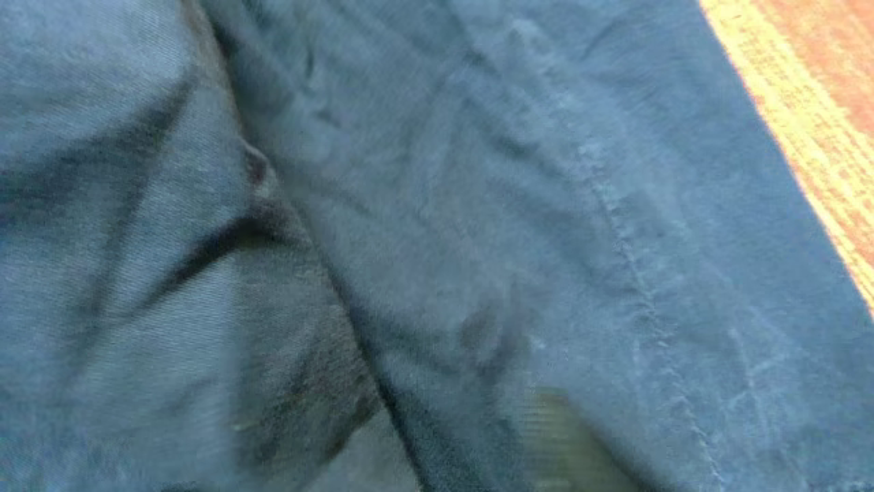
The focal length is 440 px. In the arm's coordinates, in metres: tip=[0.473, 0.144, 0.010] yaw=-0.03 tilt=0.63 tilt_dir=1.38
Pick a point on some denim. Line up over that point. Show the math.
Denim: pixel (374, 209)
Going straight down, the gripper lands at: (426, 399)
Error right in the image ≈ -0.013 m
Error up in the image ≈ 0.048 m
Image right, in the arm's axes = (cos(yaw), sin(yaw)) = (cos(-0.03), sin(-0.03)) = (1.000, -0.030)
Image up, in the arm's axes = (-sin(yaw), cos(yaw)) = (0.030, 1.000)
Move = error right · image right + error up · image up = -0.013 · (1.000, -0.030) + 0.048 · (0.030, 1.000) = (-0.012, 0.048) m
Goal = tip + move = (0.473, 0.144) + (-0.012, 0.048) = (0.461, 0.192) m
Distance to move = √((-0.012)² + 0.048²) = 0.049 m
Lined up to begin with (within 0.02 m)? 0.049 ≥ 0.02, so no
